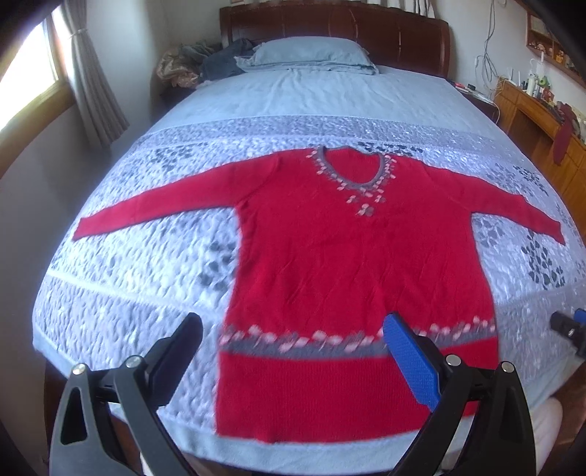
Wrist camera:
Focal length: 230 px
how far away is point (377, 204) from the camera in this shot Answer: 0.393 metres.
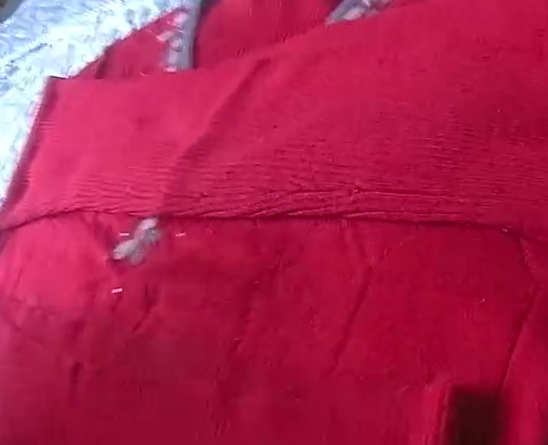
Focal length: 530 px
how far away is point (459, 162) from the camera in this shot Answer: 0.189 metres.
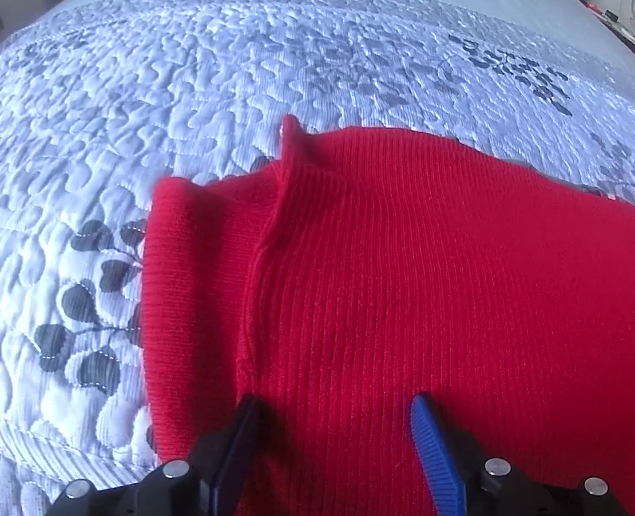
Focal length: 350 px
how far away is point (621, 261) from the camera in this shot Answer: 0.168 metres.
